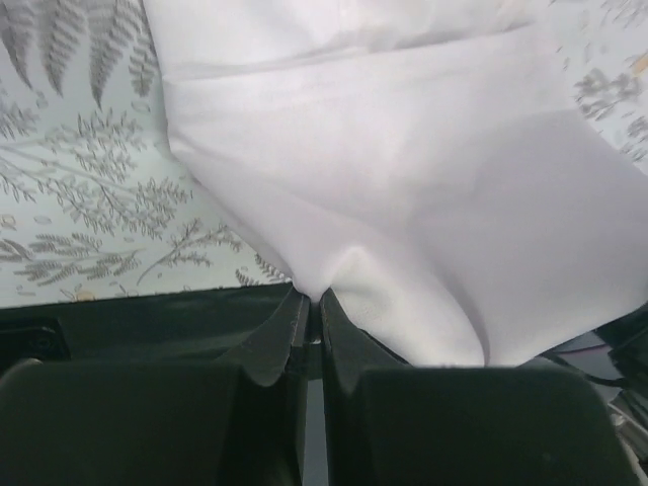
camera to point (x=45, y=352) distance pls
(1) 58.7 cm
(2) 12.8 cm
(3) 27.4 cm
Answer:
(3)
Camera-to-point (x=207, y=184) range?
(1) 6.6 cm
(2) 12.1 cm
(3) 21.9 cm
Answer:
(3)
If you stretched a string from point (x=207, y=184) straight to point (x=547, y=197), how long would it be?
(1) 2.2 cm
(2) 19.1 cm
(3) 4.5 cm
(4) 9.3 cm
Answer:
(2)
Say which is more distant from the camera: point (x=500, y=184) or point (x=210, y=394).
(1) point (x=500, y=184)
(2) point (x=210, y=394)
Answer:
(1)
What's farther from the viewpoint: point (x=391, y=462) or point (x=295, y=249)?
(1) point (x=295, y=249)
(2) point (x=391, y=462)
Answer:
(1)
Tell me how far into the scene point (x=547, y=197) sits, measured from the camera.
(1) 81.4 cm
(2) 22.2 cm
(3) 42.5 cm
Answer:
(2)
